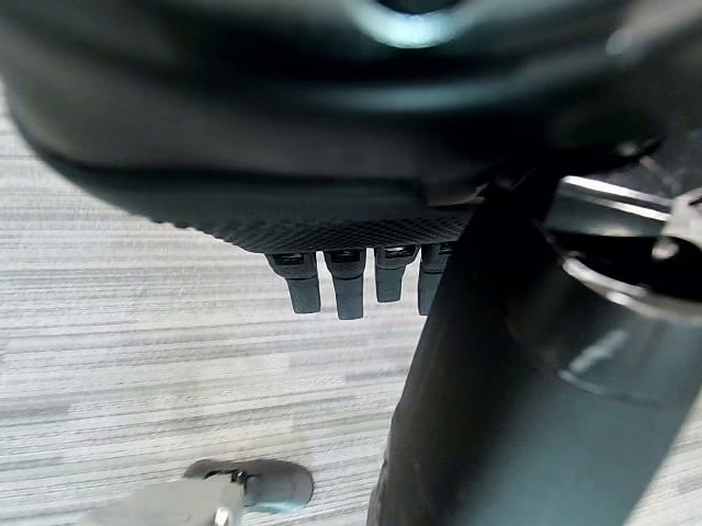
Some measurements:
In this picture, how far from the camera is the surface at <442, 487>?
a) 11.5 centimetres
b) 7.4 centimetres
c) 4.7 centimetres
d) 3.0 centimetres
Answer:
b) 7.4 centimetres
The surface at <308, 297> is how far from the camera?
a) 2.8 centimetres
b) 17.0 centimetres
c) 5.1 centimetres
d) 9.3 centimetres
Answer:
b) 17.0 centimetres
Which is nearer to the camera, would you say: the surface at <489, 450> or the surface at <331, 411>?
a) the surface at <489, 450>
b) the surface at <331, 411>
Answer:
a) the surface at <489, 450>
Report the depth value at the surface at <137, 326>.
a) 54.5 centimetres
b) 17.8 centimetres
c) 10.2 centimetres
d) 31.2 centimetres
Answer:
a) 54.5 centimetres
Tell me how far into the scene the surface at <126, 423> sits, measured from the camera.
a) 30.2 centimetres
b) 51.8 centimetres
Answer:
b) 51.8 centimetres
how far away is the surface at <38, 411> from the camera in this shot
a) 73.2 centimetres
b) 49.5 centimetres
Answer:
b) 49.5 centimetres
What distance is there between the surface at <38, 411> and the surface at <331, 411>?
a) 90.8 centimetres
b) 21.9 centimetres
c) 44.6 centimetres
Answer:
c) 44.6 centimetres
If I drew a straight line from the surface at <442, 487> to the surface at <126, 423>, how long would it be?
a) 62.3 centimetres
b) 263.1 centimetres
c) 30.3 centimetres
d) 128.0 centimetres
Answer:
a) 62.3 centimetres
